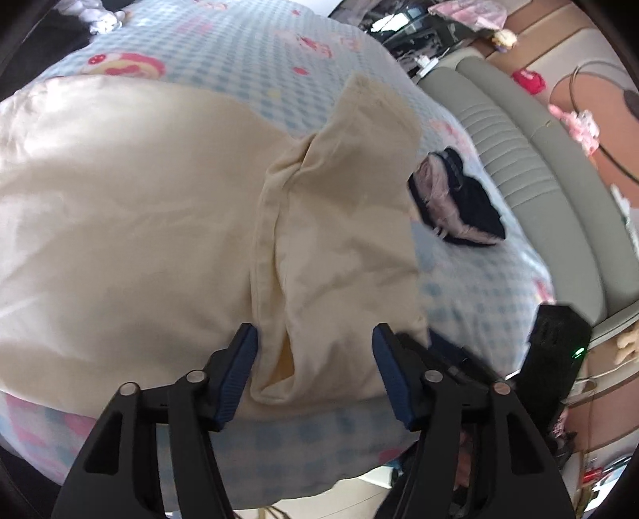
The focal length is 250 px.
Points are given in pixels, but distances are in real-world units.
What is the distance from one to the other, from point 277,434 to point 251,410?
2.3 centimetres

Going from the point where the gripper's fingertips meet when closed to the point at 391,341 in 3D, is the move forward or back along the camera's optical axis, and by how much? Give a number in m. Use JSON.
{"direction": "back", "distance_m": 0.035}

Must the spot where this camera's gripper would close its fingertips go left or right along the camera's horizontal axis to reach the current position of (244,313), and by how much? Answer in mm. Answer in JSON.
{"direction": "left", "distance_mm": 35}

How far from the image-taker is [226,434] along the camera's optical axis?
9.9 centimetres

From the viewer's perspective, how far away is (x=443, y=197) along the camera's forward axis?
30.8 centimetres

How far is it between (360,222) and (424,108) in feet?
2.370

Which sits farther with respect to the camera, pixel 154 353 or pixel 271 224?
pixel 271 224

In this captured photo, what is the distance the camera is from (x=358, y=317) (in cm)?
14.1

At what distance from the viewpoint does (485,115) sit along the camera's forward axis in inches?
29.04

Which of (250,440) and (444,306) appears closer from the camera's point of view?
(250,440)

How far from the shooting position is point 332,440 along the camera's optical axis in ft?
0.416

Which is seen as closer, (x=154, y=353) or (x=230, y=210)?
(x=154, y=353)

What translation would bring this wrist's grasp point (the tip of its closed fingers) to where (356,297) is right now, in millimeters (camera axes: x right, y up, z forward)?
(25, 15, 15)

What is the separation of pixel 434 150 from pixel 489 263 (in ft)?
0.990

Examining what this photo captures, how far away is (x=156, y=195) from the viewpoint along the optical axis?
11.7cm

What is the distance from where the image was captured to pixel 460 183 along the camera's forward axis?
309mm

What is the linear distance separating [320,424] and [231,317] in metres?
0.085

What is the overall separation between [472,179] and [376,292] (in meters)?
0.381

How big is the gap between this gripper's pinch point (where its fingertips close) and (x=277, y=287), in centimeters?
3.0

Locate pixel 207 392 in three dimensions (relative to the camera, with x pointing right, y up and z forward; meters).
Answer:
(-0.035, -0.042, 0.067)

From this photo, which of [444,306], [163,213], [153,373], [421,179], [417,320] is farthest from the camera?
[421,179]

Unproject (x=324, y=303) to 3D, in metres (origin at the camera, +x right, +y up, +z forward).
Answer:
(0.005, -0.021, 0.132)

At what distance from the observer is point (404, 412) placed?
2.58 inches

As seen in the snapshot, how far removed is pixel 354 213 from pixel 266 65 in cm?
32.8

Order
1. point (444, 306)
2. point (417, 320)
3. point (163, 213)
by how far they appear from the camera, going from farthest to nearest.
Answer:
point (444, 306) → point (417, 320) → point (163, 213)

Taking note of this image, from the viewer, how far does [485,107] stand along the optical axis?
74.2 centimetres

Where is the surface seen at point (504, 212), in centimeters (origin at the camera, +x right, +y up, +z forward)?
(52.7, 14.6, 52.6)
